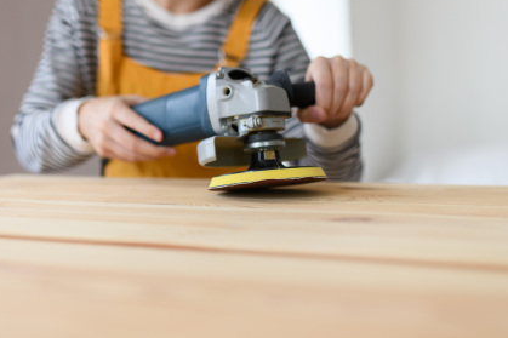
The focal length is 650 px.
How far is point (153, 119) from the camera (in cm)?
84.1
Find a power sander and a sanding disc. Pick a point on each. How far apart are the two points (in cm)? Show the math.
Power sander: pixel (238, 127), depth ~ 70.0 cm
Sanding disc: pixel (267, 178), depth ~ 64.8 cm
Gap across the image ~ 6.1 cm
Depth gap = 70.0 - 64.8 = 5.2 cm
Straight-line distance = sqrt(gap across the image**2 + depth gap**2) = sqrt(6.1**2 + 5.2**2) = 8.0 cm
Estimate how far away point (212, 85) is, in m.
0.709
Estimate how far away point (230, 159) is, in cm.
70.9
